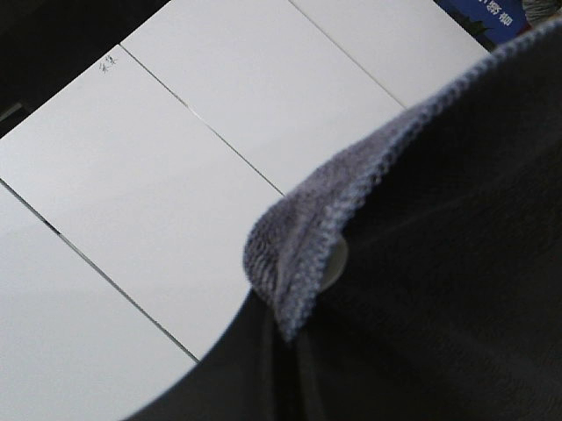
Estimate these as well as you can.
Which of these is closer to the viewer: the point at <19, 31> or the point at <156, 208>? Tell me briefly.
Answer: The point at <156, 208>.
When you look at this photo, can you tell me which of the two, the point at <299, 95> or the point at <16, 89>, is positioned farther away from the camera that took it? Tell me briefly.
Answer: The point at <16, 89>.
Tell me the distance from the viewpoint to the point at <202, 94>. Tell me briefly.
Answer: The depth is 1042 mm.
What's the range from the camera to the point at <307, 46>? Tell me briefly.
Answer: Estimated at 1123 mm.
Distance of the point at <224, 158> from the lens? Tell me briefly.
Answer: The point at <224, 158> sits about 1013 mm away.
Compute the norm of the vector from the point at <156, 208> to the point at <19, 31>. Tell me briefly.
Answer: Estimated: 2213 mm.
